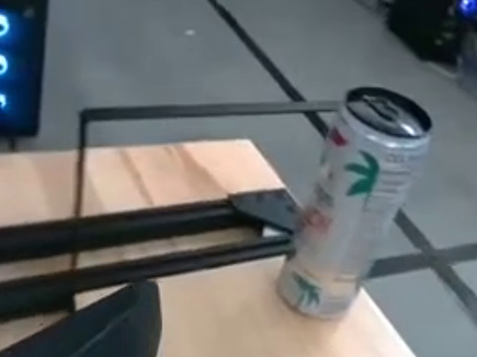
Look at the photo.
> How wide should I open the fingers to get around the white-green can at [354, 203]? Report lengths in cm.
approx. 5.4 centimeters
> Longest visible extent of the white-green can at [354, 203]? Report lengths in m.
approx. 0.161 meters
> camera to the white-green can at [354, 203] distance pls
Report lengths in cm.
approx. 35.8 centimeters
